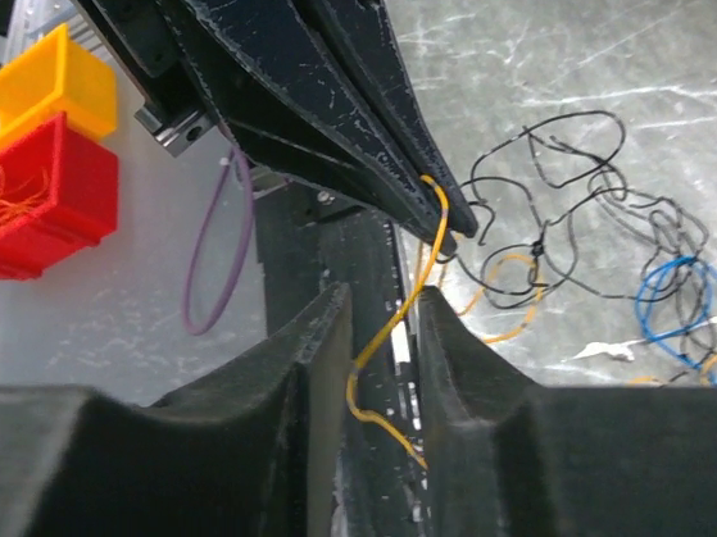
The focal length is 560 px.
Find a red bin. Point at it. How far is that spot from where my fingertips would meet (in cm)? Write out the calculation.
Where the fingertips would meet: pixel (382, 296), depth ≈ 14.9 cm
Red bin: pixel (59, 153), depth ≈ 54.4 cm
Forward = object depth - fingertip depth = 54.4 - 14.9 = 39.5 cm
Right of the fingertips ≈ -33.3 cm
Down from the fingertips ≈ -9.1 cm
Straight-line distance = √(forward² + right² + down²) = √(39.5² + (-33.3)² + (-9.1)²) = 52.5 cm
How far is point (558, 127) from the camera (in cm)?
41.2
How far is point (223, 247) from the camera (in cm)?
50.5
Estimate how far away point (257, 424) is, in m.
0.062
